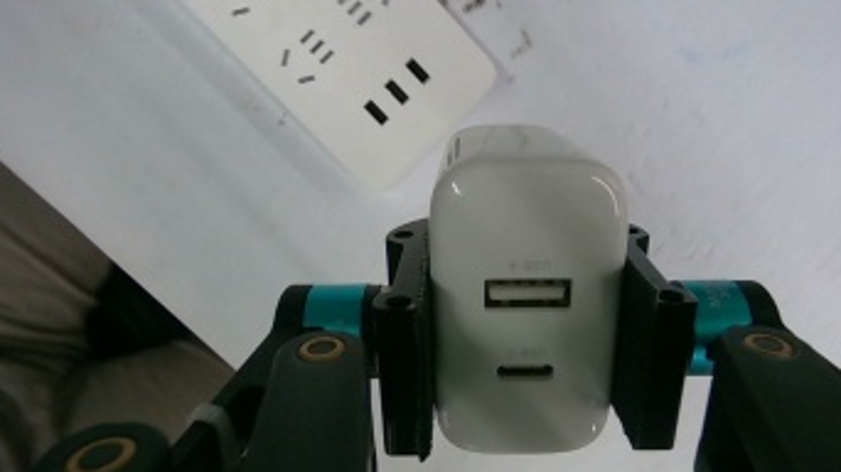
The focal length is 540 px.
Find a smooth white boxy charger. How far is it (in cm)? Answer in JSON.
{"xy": [529, 232], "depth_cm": 9.0}
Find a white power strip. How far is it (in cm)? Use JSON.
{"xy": [343, 35], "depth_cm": 25.0}
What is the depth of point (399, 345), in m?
0.083
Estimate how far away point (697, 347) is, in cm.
8.8
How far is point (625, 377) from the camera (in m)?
0.094
